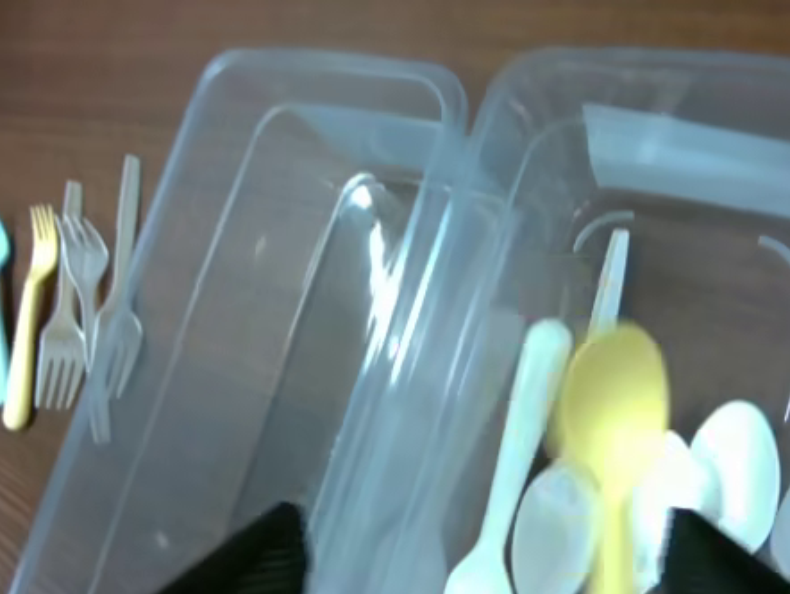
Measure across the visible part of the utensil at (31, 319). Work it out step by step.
Real span ~ 16.0 cm
Edges: (16, 427), (48, 206)
Span in the image = sqrt((48 - 16)**2 + (427 - 206)**2) = 223 px
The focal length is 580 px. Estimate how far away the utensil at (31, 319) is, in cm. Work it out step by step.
Depth = focal length * real span / span in the image = 580 * 16.0 / 223 = 41.6 cm
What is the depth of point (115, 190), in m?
0.402
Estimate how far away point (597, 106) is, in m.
0.201
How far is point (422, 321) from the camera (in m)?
0.187
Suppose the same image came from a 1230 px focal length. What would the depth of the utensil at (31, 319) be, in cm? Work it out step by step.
Depth = focal length * real span / span in the image = 1230 * 16.0 / 223 = 88.3 cm
